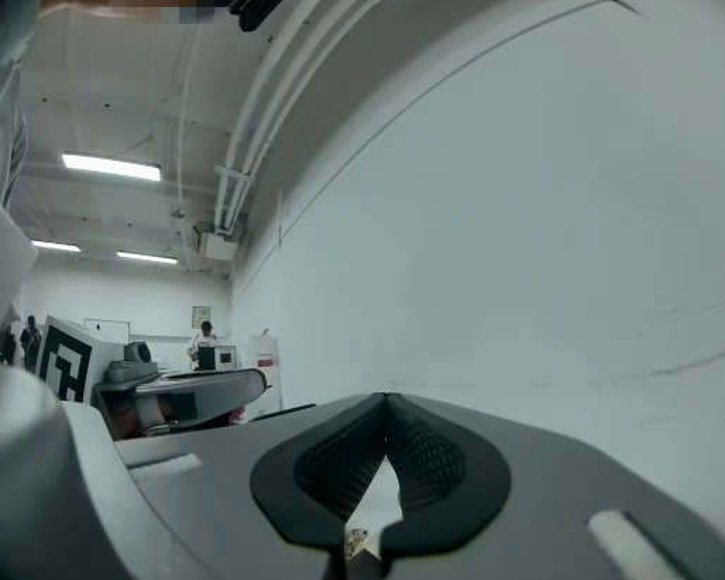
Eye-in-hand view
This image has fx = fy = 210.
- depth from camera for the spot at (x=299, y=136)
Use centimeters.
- around 192.5 centimeters
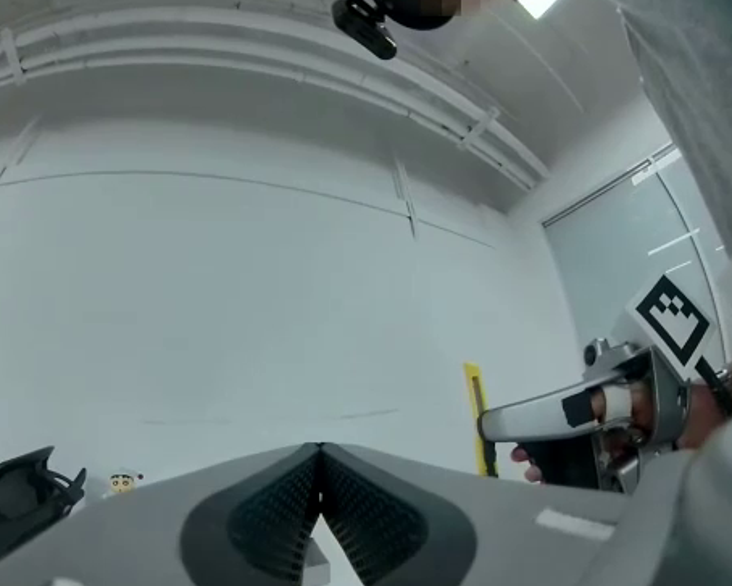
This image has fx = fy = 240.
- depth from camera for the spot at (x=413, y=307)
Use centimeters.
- around 122.0 centimeters
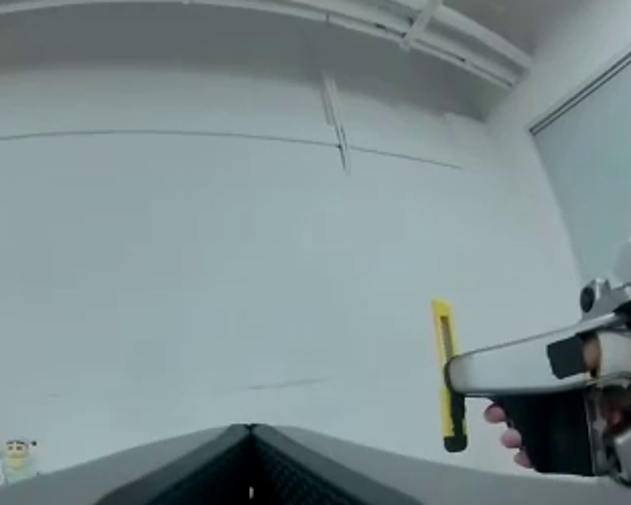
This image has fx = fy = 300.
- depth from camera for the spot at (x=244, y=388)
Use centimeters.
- around 96.6 centimeters
